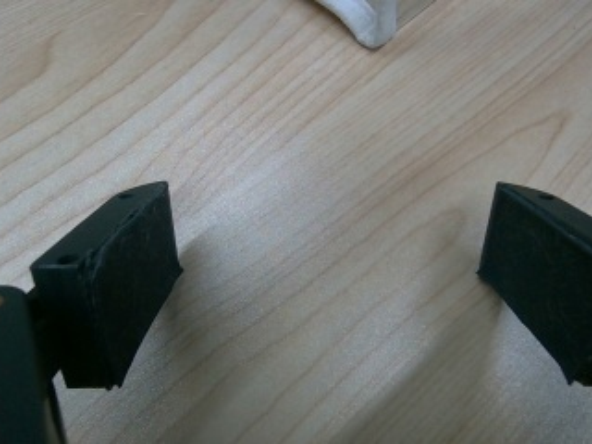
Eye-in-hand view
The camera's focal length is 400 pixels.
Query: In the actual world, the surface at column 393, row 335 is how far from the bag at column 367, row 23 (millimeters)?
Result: 100 mm.
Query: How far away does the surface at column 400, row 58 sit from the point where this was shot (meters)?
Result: 0.133 m.
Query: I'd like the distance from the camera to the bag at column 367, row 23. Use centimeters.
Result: 13.3 cm.
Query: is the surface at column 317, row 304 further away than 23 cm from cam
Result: No.
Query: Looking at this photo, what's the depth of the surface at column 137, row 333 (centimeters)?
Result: 8.0 cm.
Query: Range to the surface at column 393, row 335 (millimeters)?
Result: 98 mm.
